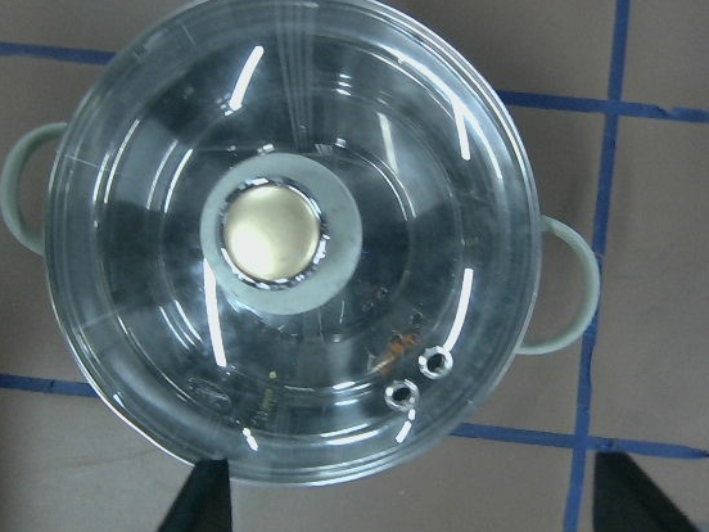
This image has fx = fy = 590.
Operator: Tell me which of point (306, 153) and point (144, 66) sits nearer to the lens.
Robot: point (144, 66)
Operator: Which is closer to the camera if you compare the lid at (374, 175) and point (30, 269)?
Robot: lid at (374, 175)
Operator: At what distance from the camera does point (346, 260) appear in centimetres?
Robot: 25.3
